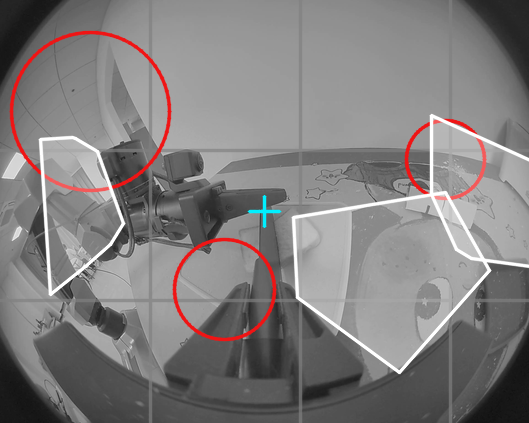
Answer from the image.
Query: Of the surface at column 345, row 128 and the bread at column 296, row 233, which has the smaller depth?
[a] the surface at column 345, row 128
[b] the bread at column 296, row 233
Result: b
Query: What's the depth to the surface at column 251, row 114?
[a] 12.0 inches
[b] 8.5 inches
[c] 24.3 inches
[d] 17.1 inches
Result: d
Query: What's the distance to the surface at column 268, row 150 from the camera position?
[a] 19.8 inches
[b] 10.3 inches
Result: a
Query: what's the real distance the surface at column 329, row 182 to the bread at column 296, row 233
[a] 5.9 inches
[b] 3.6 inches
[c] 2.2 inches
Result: a
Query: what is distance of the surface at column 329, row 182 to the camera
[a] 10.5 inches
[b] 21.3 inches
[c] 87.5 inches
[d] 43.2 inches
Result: a
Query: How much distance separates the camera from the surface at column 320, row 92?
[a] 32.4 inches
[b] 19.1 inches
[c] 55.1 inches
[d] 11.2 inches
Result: d
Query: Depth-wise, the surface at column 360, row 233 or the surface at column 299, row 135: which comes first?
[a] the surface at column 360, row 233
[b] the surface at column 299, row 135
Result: a
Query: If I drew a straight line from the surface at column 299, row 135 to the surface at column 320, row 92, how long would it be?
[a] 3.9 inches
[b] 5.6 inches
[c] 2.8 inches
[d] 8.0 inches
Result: b
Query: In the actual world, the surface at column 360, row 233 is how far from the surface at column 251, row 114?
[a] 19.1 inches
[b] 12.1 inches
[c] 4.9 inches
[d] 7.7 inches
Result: a
